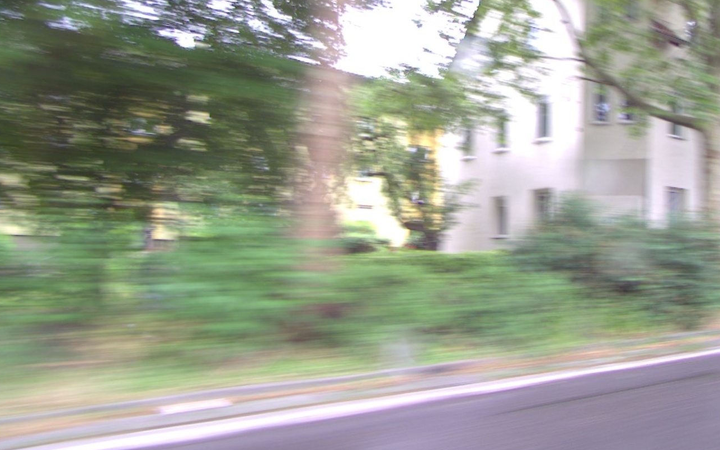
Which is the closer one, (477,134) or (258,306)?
(258,306)

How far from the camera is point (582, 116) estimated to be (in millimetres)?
16112

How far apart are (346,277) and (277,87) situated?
3.12m

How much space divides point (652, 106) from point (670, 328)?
150 inches

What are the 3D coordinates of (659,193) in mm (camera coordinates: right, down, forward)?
(9525, -978, 16751)

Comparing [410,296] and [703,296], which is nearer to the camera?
[410,296]

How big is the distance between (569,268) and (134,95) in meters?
8.19

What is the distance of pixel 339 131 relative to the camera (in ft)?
20.9

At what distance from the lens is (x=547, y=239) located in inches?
317

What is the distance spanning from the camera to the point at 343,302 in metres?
5.79

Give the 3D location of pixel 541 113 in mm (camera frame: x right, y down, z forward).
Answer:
(6487, -3806, 19141)

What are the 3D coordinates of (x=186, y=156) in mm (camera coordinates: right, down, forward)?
(-3036, -1158, 10086)

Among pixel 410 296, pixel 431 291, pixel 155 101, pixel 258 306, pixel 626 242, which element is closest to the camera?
pixel 258 306

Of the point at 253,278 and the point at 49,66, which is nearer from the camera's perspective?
the point at 253,278

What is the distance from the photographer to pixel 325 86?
20.7ft

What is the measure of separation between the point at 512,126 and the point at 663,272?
517 inches

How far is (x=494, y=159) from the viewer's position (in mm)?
20714

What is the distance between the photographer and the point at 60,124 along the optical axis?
10452 mm

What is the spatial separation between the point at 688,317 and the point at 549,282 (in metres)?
2.43

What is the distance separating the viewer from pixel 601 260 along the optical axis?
7550mm

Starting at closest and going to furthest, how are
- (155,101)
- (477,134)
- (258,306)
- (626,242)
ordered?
(258,306) < (626,242) < (155,101) < (477,134)

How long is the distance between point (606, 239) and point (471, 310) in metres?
2.55

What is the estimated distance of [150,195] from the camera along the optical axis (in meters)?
11.2
